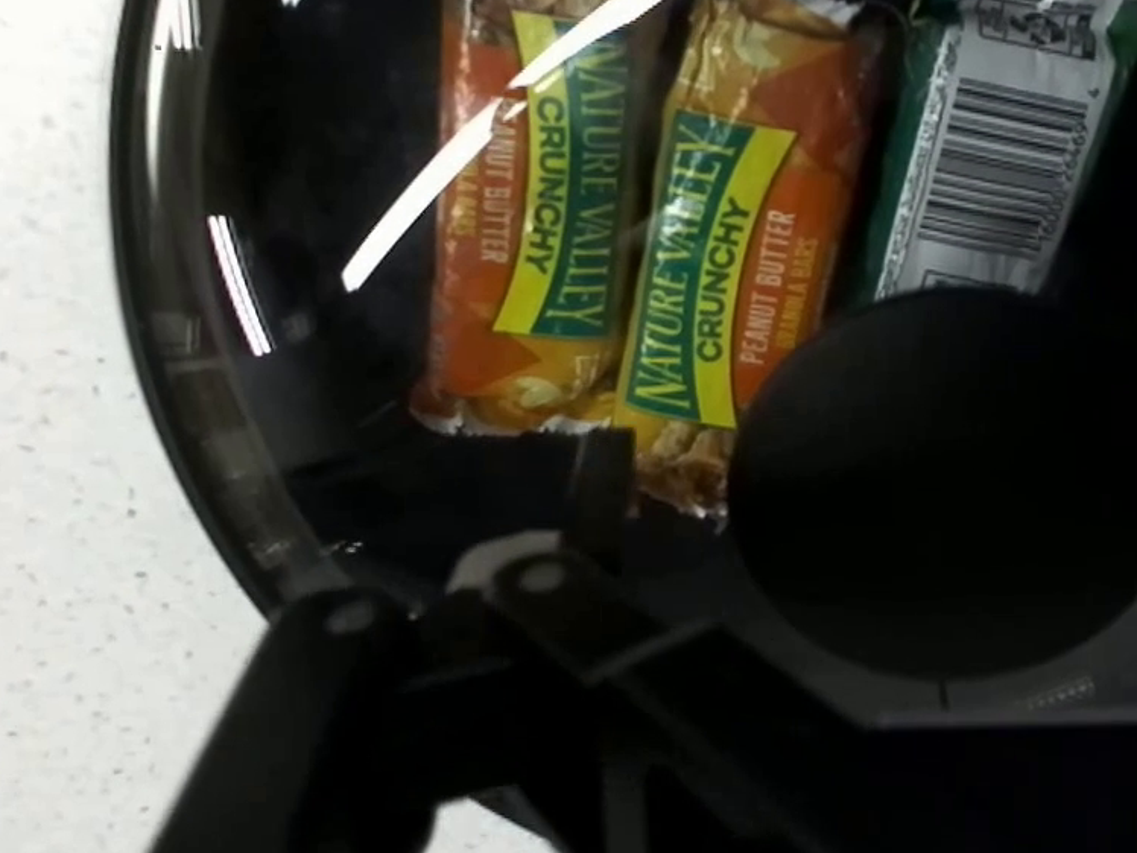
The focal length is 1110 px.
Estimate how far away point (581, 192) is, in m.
0.219
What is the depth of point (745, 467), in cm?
14.5
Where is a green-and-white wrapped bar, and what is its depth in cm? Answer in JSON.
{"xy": [1007, 140], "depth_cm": 20.2}
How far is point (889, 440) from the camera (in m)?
0.142
